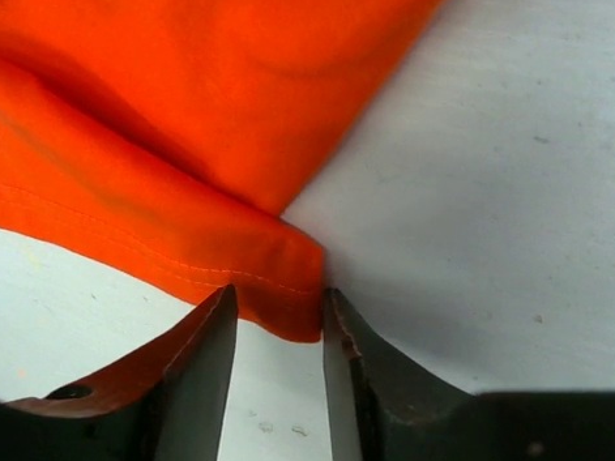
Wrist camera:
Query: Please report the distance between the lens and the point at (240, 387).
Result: ~189 millimetres
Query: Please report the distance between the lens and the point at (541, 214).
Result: ~111 millimetres
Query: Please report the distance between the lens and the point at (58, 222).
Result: ~179 millimetres
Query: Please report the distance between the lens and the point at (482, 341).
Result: ~134 millimetres
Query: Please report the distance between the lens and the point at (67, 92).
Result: ~144 millimetres
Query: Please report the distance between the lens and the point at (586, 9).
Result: ~91 millimetres
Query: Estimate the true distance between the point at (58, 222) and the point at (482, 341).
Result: ~145 millimetres
